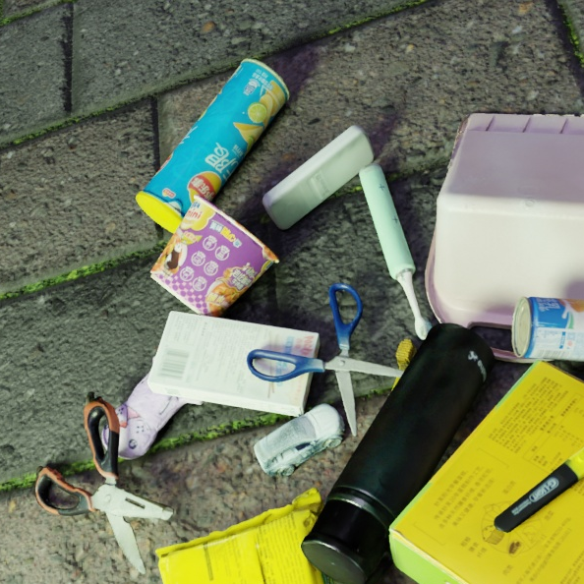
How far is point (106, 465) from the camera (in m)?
0.862
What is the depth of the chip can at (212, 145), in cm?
103.4
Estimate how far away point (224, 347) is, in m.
0.883
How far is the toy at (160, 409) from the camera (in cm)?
91.5
